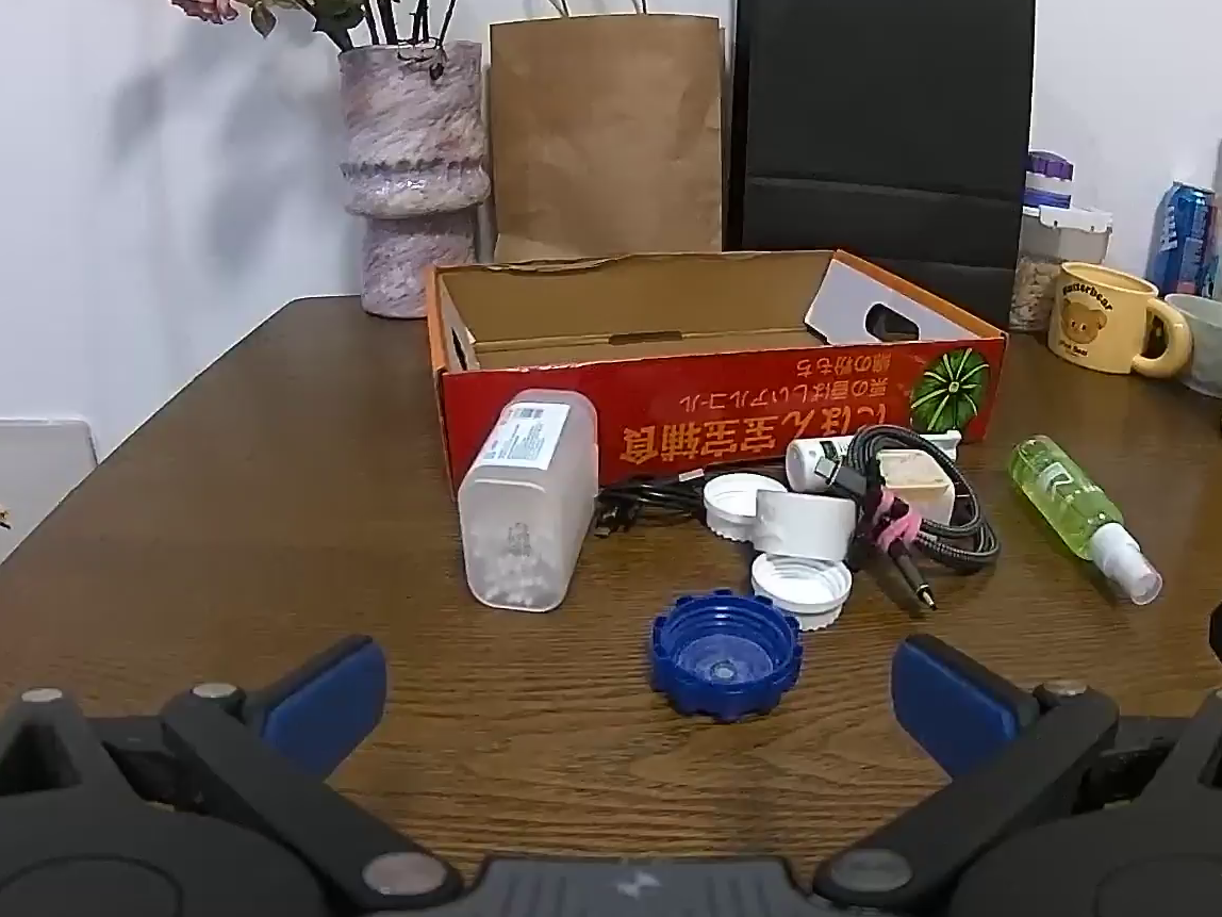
Relative position in the image: is the green spray bottle right or left of the blue cap at <725, 655>? -> right
To end up at the black bag at <885, 83>, should the green spray bottle be nudged left or right? -> left
To place the white cap at <1121, 559> at the black bag at <885, 83>, which direction across the image would it travel, left or right? -> left
Which side of the image would the white cap at <1121, 559> move toward on its way to the red cardboard box at <707, 376>, the left or the right? -> left
in terms of distance from the camera, is the blue cap at <725, 655> farther or closer than the black bag at <885, 83>? -> closer
To get the bear mug over to the blue cap at <725, 655>, would it have to go right or left in the image? -> left
